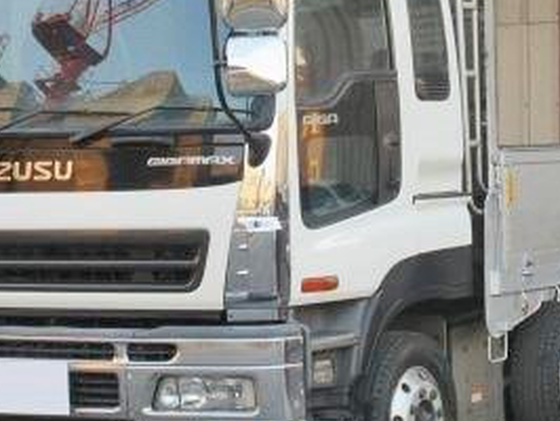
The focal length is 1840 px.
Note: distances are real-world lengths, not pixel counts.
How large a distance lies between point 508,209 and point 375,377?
1.33m

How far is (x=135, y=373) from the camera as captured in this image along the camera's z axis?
7.68 metres

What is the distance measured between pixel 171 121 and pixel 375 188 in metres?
1.07

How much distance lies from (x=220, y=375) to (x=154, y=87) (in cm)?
123

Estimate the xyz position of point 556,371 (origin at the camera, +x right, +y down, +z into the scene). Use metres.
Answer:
(1.44, 0.84, 9.53)

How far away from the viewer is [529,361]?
31.1 feet

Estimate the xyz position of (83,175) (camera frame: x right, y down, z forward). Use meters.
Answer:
(-0.82, -0.15, 7.70)

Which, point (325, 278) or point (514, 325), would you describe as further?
point (514, 325)

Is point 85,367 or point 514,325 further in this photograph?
point 514,325

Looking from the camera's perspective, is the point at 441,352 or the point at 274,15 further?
the point at 441,352

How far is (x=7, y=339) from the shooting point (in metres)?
7.97

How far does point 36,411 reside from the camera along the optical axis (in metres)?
7.90

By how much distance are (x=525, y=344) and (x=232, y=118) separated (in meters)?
2.74

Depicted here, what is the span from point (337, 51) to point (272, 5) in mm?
831

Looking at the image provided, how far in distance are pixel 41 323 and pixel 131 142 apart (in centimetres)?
94

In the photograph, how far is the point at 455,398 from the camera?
29.4ft

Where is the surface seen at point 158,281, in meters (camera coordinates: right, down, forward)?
(-0.50, 0.29, 7.68)

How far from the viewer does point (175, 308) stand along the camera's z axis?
7.67 m

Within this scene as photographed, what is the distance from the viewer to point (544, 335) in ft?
31.2

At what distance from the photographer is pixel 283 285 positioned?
7.59 m

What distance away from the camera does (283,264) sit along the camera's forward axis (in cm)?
758
